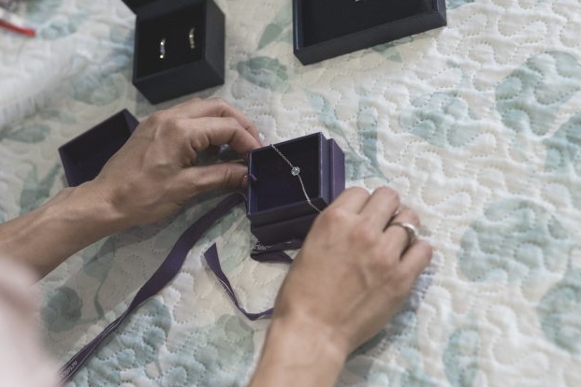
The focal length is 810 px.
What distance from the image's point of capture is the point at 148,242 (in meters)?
0.91

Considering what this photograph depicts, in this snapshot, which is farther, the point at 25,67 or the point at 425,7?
the point at 25,67

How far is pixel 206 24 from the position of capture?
933 mm

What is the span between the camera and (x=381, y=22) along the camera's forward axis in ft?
2.88

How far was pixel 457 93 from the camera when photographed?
84 centimetres

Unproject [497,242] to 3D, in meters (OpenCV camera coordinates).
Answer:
(0.19, 0.05, 0.76)

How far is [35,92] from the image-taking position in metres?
1.04

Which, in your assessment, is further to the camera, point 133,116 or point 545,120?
point 133,116

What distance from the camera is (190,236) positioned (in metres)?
0.88

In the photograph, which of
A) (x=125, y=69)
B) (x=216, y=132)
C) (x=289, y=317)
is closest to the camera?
(x=289, y=317)

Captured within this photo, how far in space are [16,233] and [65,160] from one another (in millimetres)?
126

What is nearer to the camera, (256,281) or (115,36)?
(256,281)

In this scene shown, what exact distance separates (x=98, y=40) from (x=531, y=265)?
0.62 metres

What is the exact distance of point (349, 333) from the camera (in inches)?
28.0

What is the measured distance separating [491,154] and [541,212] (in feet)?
0.25

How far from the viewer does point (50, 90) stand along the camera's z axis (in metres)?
1.03

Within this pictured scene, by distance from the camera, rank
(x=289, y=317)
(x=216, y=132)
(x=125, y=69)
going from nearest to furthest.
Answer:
(x=289, y=317) < (x=216, y=132) < (x=125, y=69)

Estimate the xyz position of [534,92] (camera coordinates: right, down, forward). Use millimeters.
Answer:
(240, -100, 807)

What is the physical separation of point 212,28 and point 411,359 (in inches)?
17.7

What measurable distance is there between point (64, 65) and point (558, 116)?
0.61 m

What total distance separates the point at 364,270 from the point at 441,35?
0.29 meters

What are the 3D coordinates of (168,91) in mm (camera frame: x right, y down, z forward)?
(-146, -123, 966)

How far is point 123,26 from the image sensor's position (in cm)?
104
